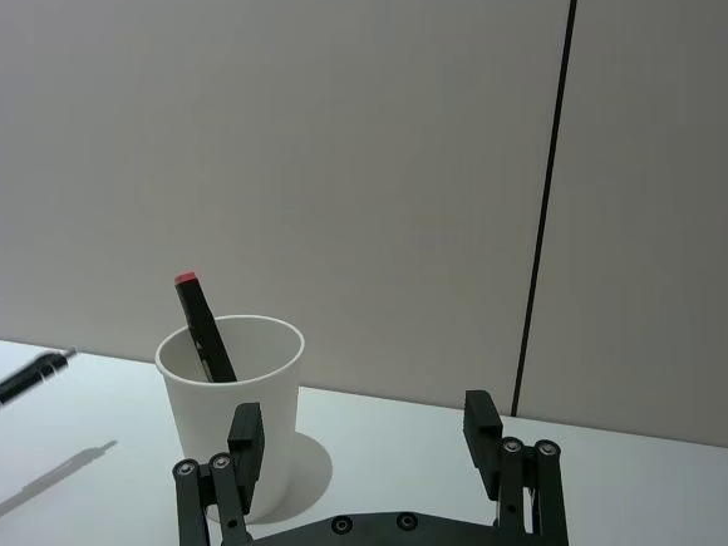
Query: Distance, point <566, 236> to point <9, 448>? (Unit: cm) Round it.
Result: Approximately 46 centimeters.
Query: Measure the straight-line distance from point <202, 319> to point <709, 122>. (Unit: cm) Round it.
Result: Approximately 35 centimeters.
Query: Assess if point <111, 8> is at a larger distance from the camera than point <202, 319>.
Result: Yes.
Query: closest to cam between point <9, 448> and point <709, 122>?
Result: Point <709, 122>.
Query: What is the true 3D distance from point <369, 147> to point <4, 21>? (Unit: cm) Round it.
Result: Approximately 33 centimeters.
